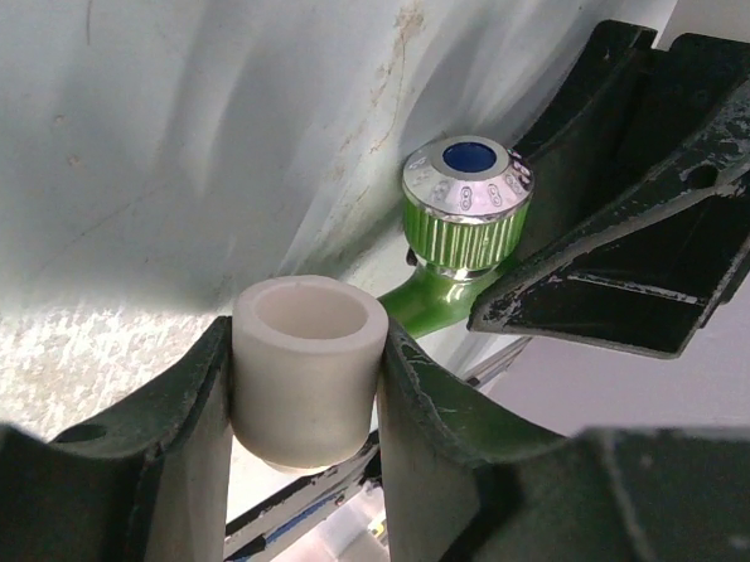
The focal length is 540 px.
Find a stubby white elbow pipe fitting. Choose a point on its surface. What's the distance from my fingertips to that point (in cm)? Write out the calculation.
Where the fingertips would meet: pixel (311, 325), depth ≈ 14.9 cm
Stubby white elbow pipe fitting: pixel (310, 321), depth ≈ 13.0 cm
Forward = object depth - fingertip depth = 13.0 - 14.9 = -1.9 cm
Right of the fingertips ≈ 0.0 cm
Down from the fingertips ≈ -0.3 cm
Distance = √(forward² + right² + down²) = √((-1.9)² + 0.0² + (-0.3)²) = 1.9 cm
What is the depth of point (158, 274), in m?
0.124
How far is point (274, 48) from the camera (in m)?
0.105
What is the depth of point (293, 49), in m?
0.108
